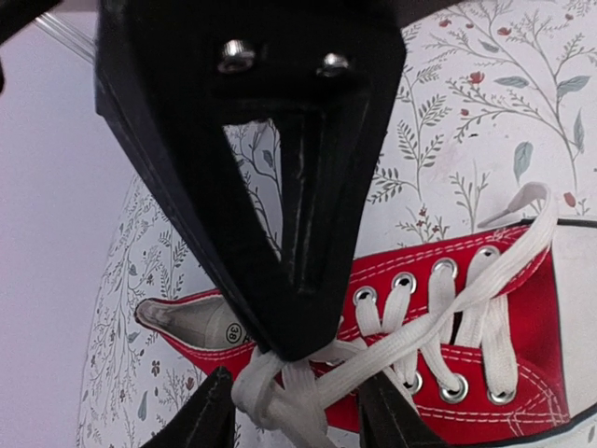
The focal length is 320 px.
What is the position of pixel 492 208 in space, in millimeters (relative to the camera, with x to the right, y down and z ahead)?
(100, -6, 141)

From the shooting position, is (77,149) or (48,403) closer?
(48,403)

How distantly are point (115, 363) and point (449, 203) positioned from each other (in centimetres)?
38.1

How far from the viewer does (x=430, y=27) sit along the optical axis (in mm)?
223

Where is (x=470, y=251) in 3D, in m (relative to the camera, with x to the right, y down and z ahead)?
(0.062, 0.011, 0.101)

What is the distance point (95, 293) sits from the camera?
433mm

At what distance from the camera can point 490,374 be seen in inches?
3.01

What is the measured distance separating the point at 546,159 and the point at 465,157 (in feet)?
0.157

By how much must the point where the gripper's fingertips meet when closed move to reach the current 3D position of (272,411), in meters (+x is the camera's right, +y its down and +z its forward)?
(-0.007, 0.005, -0.011)

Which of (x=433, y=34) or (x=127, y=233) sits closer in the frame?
(x=433, y=34)

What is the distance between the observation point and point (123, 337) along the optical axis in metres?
0.320

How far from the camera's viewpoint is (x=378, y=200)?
0.619 ft

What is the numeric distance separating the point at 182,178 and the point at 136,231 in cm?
42.5

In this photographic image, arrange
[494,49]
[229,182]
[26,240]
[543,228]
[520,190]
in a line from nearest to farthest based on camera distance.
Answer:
[229,182] → [543,228] → [520,190] → [494,49] → [26,240]

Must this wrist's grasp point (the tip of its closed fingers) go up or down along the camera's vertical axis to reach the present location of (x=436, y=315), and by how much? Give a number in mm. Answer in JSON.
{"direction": "up", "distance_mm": 19}

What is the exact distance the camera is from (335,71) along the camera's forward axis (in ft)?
0.187

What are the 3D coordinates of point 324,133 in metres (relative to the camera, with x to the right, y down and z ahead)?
(0.007, -0.020, 0.072)

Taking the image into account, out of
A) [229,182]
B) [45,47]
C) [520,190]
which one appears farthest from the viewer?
[45,47]

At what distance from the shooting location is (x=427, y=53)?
21.4 cm

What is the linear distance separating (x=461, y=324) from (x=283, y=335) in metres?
0.065

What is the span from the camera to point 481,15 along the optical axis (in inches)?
7.60

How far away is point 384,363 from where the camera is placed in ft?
0.304

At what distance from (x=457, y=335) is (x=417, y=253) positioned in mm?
34

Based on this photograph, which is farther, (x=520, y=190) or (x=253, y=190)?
(x=253, y=190)

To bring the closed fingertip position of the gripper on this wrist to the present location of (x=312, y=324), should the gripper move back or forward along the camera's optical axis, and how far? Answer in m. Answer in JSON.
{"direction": "back", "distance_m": 0.023}

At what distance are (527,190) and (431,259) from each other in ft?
0.233

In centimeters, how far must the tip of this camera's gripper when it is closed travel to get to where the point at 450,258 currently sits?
6.8
